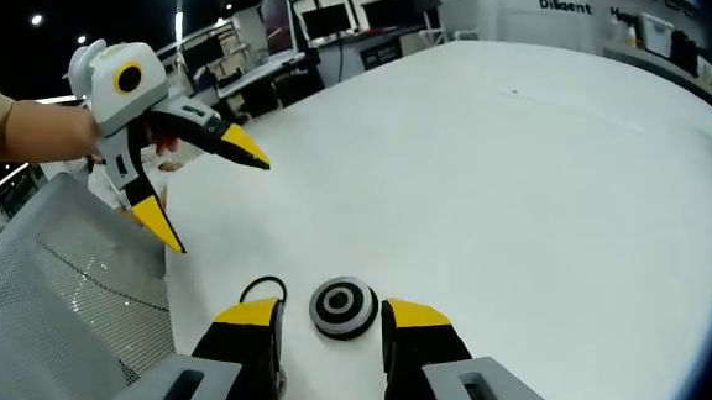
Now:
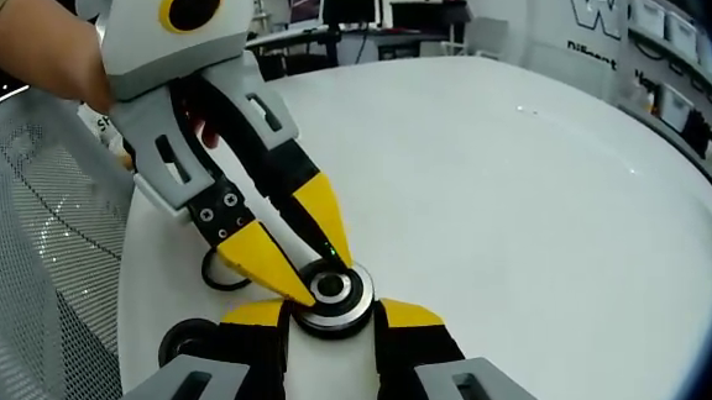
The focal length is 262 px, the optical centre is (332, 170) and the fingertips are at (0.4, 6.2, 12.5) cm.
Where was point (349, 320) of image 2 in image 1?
[356, 323]
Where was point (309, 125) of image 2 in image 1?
[305, 154]
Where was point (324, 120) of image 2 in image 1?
[318, 146]
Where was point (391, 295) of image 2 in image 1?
[398, 296]
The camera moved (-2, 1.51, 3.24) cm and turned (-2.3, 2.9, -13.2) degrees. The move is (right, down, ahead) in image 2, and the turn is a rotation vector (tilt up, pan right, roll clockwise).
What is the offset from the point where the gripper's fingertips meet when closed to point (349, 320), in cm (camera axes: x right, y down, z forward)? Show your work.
In image 1: (356, 323)
Lens distortion: too large to triangulate
Depth by eye ~ 10.6 cm
Right of the camera ~ 0.8 cm
Down from the camera ~ 6.9 cm
From the fingertips = (right, down, depth) - fingertips = (0.8, 6.9, 10.6) - (0.4, 6.2, 12.5) = (0.4, 0.7, -1.9) cm
Between the fingers? yes
